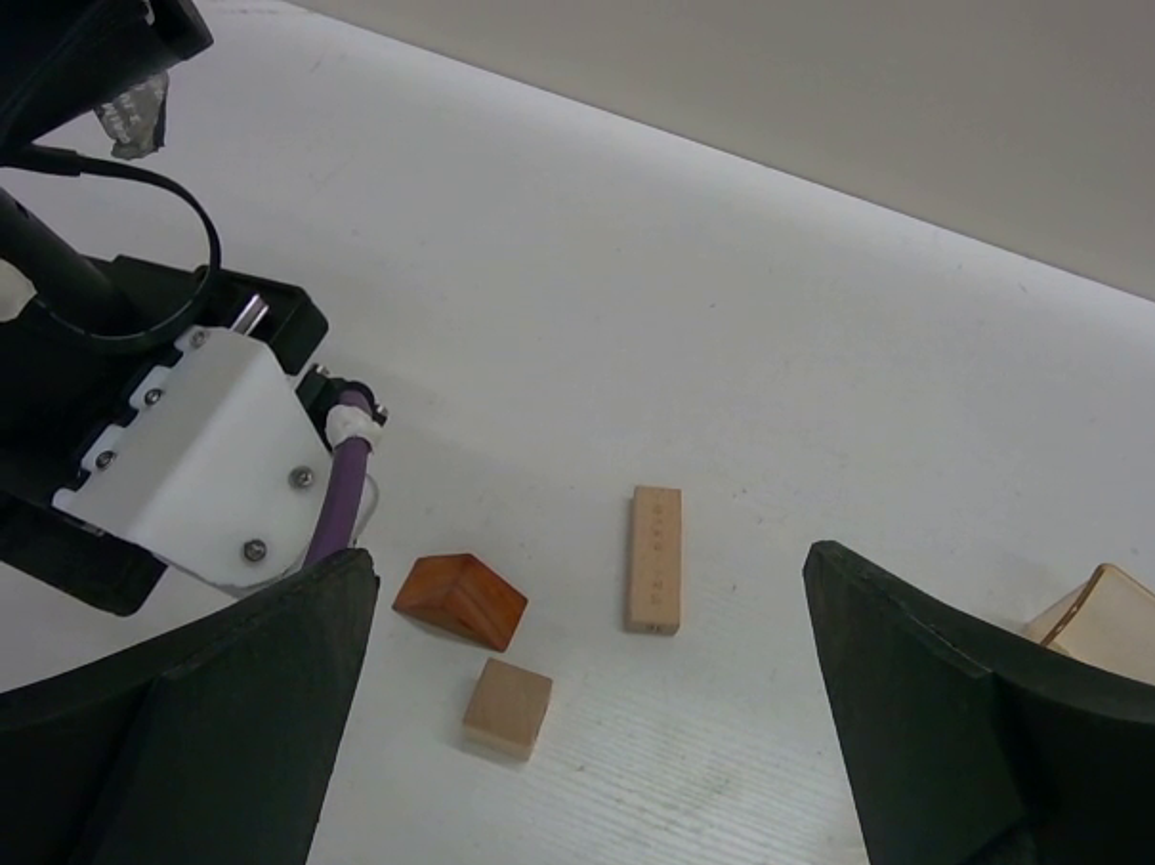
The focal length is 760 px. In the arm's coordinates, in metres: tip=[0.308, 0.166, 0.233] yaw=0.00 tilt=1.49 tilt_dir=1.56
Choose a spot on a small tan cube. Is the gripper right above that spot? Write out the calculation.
Small tan cube: at (506, 709)
Where the gripper would land: (554, 798)
Gap right in the image: about -0.022 m
Gap up in the image: about 0.028 m
Image right, in the arm's axes = (cos(yaw), sin(yaw)) = (cos(0.00), sin(0.00)) = (1.000, 0.000)
Image up, in the arm's axes = (-sin(yaw), cos(yaw)) = (0.000, 1.000)
Move = gap right * image right + gap up * image up = -0.022 * (1.000, 0.000) + 0.028 * (0.000, 1.000) = (-0.022, 0.028) m
New position = tip + move = (0.308, 0.166) + (-0.022, 0.028) = (0.286, 0.194) m
Length of the move = sqrt((-0.022)^2 + 0.028^2) = 0.036 m
Lined up (within 0.02 m)? 0.036 >= 0.02, so no
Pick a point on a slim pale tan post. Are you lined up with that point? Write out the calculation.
Slim pale tan post: at (653, 558)
Where the gripper would land: (554, 798)
Gap right in the image: about 0.044 m
Gap up in the image: about 0.108 m
Image right, in the arm's axes = (cos(yaw), sin(yaw)) = (cos(0.00), sin(0.00)) = (1.000, 0.000)
Image up, in the arm's axes = (-sin(yaw), cos(yaw)) = (0.000, 1.000)
Move = gap right * image right + gap up * image up = 0.044 * (1.000, 0.000) + 0.108 * (0.000, 1.000) = (0.044, 0.108) m
New position = tip + move = (0.308, 0.166) + (0.044, 0.108) = (0.352, 0.274) m
Length of the move = sqrt(0.044^2 + 0.108^2) = 0.117 m
Lined up (within 0.02 m)? 0.117 >= 0.02, so no
